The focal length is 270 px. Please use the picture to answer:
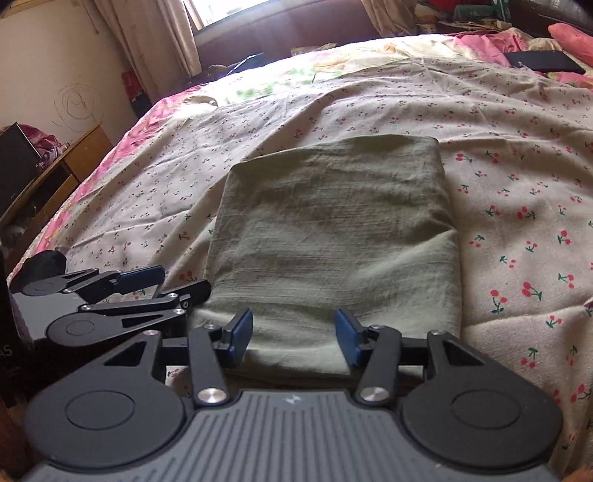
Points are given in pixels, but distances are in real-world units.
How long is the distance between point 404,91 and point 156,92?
2.31 metres

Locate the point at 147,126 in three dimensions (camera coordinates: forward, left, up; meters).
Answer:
(0.945, 0.594, 0.504)

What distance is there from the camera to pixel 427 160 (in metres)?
0.20

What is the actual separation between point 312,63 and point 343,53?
0.12 metres

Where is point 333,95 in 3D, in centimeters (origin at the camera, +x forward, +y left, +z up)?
(41.6, -7.1, 26.1)

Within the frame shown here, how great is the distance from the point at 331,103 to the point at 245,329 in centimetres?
40.7

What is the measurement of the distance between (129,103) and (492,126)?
2743 millimetres

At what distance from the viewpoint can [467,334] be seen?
0.437 feet

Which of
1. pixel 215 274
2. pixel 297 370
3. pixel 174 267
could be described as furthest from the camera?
pixel 174 267

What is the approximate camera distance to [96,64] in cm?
152.6

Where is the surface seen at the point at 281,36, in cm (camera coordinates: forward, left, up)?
(161.2, 7.4, 158.4)

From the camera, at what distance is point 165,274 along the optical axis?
25.4 centimetres

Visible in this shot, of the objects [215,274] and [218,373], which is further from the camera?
[215,274]

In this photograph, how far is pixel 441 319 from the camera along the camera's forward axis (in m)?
0.13

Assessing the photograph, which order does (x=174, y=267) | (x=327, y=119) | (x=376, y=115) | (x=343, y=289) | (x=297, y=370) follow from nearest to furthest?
(x=297, y=370) → (x=343, y=289) → (x=174, y=267) → (x=376, y=115) → (x=327, y=119)

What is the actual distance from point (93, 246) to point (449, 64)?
736mm

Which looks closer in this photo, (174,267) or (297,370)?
(297,370)

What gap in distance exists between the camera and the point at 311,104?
39.7 centimetres

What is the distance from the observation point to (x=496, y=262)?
0.16 m

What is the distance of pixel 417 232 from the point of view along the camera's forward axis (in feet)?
0.57

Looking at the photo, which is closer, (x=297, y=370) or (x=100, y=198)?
(x=297, y=370)

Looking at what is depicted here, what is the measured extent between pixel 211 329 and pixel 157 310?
76 mm

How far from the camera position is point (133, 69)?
1.76 meters
